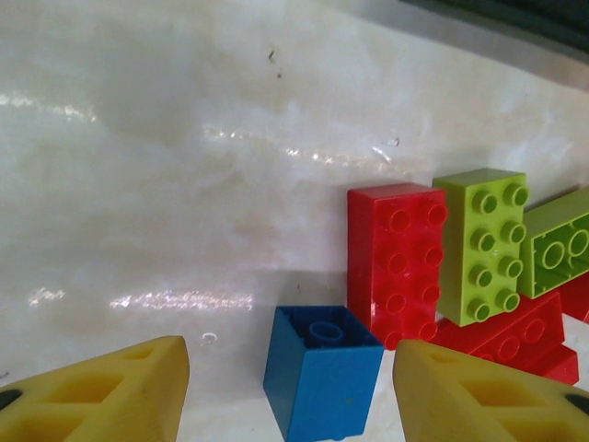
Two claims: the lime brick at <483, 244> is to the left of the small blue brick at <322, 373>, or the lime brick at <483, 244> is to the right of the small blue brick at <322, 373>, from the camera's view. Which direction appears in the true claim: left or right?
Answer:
right
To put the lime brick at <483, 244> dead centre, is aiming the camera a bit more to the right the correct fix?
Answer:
yes
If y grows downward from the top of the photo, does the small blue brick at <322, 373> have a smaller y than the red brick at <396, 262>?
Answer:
no
